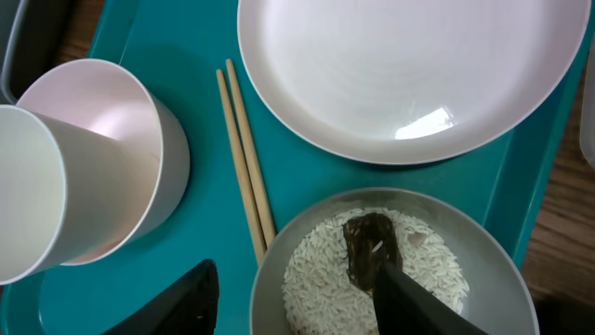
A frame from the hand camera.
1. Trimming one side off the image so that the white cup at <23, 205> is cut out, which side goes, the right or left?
left
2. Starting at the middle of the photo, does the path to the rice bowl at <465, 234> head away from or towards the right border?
towards
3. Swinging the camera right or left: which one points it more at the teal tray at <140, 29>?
left
